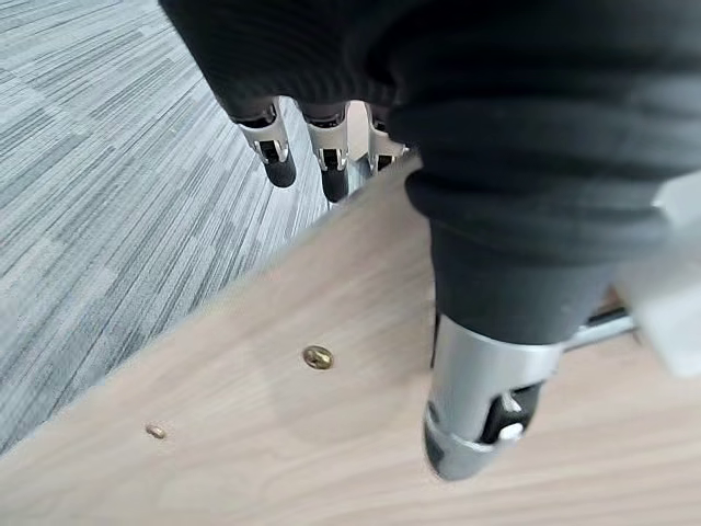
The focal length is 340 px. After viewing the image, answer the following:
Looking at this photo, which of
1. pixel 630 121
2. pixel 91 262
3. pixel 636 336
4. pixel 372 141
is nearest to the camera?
pixel 630 121

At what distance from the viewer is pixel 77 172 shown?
2.662ft

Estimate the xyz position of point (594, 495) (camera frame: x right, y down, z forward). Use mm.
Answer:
(82, 74, 118)

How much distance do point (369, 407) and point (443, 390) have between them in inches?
1.70

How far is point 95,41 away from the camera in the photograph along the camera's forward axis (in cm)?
102.8

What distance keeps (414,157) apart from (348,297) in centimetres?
3.8

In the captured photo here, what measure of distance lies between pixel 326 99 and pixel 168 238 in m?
0.970

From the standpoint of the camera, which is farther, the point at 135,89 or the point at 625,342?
the point at 135,89

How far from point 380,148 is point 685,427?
14.4 cm

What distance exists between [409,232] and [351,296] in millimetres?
23

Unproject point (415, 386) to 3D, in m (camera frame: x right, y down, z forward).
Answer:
(0.018, 0.032, 0.105)

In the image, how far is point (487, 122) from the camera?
0.052 meters

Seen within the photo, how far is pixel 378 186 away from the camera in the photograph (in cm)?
7.5

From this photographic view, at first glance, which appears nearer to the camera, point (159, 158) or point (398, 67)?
point (398, 67)

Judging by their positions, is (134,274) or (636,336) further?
(134,274)

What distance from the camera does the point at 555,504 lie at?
128 mm

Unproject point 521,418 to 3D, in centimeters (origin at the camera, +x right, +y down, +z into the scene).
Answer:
(3.4, 2.8, 7.0)

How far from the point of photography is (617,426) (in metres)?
0.097

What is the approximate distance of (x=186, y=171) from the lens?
1.078 m

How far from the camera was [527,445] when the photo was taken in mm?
106

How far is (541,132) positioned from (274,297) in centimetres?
7.0

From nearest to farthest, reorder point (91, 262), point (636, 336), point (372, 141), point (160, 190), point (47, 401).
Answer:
point (636, 336)
point (372, 141)
point (47, 401)
point (91, 262)
point (160, 190)

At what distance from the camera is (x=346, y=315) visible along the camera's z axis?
9.3cm
